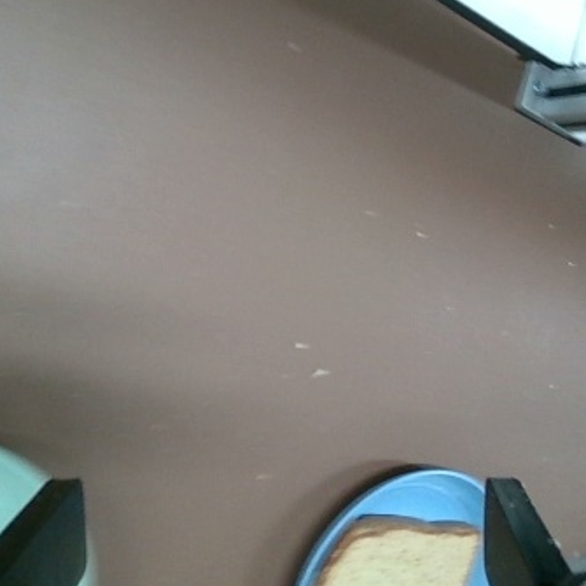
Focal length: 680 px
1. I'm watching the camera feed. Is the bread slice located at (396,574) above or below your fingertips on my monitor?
below
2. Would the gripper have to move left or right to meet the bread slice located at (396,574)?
right
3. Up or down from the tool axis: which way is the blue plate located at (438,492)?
down
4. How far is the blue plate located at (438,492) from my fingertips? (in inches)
14.7
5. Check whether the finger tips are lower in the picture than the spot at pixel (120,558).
no
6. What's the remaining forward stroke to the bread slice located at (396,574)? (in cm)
28.8
